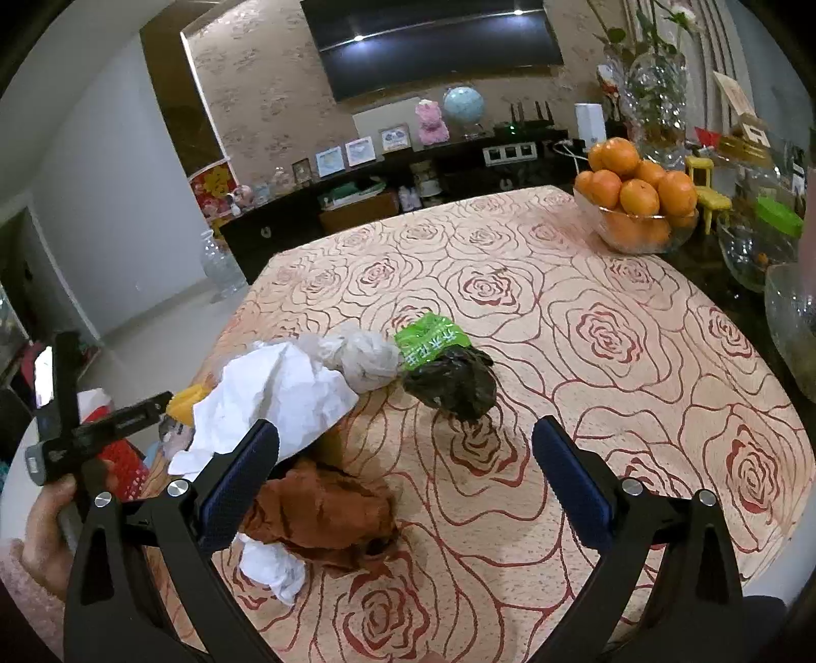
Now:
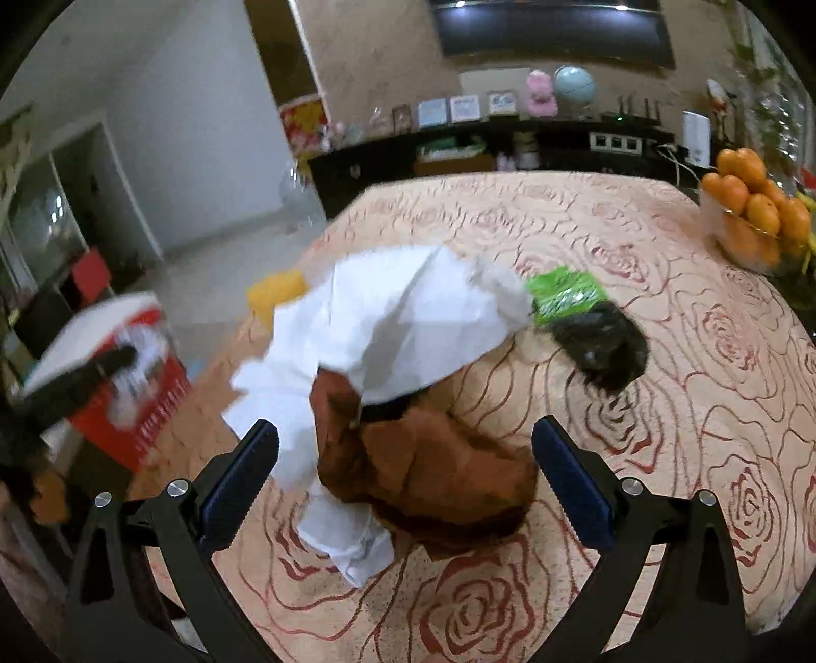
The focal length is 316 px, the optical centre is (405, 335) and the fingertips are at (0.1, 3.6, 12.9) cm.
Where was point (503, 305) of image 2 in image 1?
[367, 368]
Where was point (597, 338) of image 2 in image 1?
[441, 383]
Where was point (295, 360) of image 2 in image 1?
[208, 446]
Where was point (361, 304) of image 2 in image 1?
[240, 400]
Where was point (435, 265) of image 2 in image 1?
[287, 358]
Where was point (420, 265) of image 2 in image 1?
[275, 362]
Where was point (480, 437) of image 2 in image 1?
[347, 482]
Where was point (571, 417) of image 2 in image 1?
[437, 451]
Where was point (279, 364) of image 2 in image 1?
[199, 450]
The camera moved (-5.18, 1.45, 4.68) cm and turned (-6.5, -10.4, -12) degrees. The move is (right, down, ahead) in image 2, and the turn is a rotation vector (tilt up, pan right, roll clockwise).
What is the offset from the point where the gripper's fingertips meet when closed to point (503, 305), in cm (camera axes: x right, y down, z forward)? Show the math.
Same point in image 1: (367, 368)
Lens distortion: small
Without the rotation = (367, 368) rotated by (6.5, 10.4, 12) degrees = (422, 330)
Parallax in x = 422 - 503 = -81 px
Pixels from centre = 422 - 405 = 17 px
Depth = (focal length × move right - pixels from centre × move ahead) / parallax = (316 × (-5.18) - 17 × 4.68) / (-81) = (-1636.88 - 79.56) / (-81) = -1716.44 / (-81) = 21.2 cm
Right of the camera ≈ 6.8 cm
Down from the camera ≈ -2.1 cm
Offset = (right, down, depth) - fingertips = (6.8, -2.1, 21.2) - (0.1, 3.6, 12.9) = (6.7, -5.7, 8.3) cm
Between the fingers? no
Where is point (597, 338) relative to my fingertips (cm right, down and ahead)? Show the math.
Same point in image 1: (441, 383)
Lens distortion: too large to triangulate
Depth by eye ≈ 14.9 cm
Right of the camera ≈ 10.4 cm
Down from the camera ≈ 0.2 cm
Offset = (right, down, depth) - fingertips = (10.4, 0.2, 14.9) - (0.1, 3.6, 12.9) = (10.3, -3.4, 2.0) cm
Between the fingers? no
